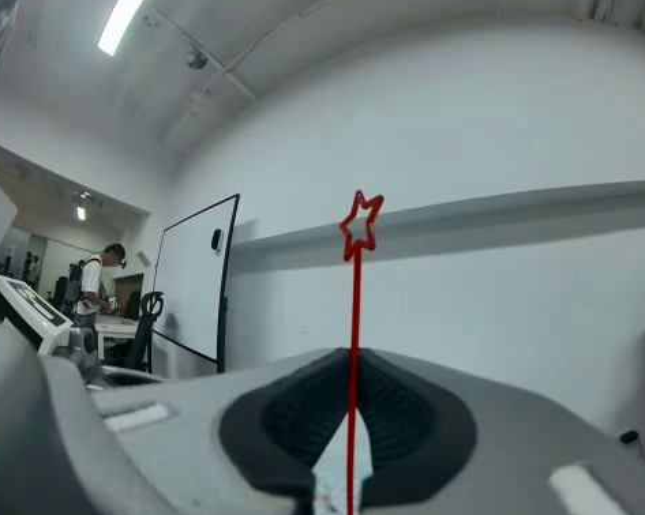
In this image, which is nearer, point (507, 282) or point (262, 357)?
point (507, 282)

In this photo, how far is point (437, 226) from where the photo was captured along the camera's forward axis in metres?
0.806

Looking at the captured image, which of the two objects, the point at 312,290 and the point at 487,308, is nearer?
the point at 487,308

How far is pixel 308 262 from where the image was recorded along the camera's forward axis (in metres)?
1.146

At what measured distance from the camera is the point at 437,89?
76.9 centimetres

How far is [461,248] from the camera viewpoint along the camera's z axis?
0.731 m

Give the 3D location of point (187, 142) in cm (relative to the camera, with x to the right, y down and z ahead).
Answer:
(-195.3, -157.4, 246.6)

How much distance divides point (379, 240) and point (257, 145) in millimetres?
1273

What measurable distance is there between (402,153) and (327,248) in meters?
0.604

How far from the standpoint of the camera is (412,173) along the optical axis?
75.7cm

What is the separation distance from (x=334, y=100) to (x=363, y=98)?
23.2 cm

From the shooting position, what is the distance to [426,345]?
2.410ft

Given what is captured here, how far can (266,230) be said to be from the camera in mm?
1154

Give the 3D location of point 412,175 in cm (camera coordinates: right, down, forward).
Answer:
(36.5, -34.2, 75.5)

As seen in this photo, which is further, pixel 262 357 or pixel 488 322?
pixel 262 357

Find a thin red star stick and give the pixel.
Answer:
(353, 364)

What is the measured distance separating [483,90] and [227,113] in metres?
2.523

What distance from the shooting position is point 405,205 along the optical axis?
0.744 metres
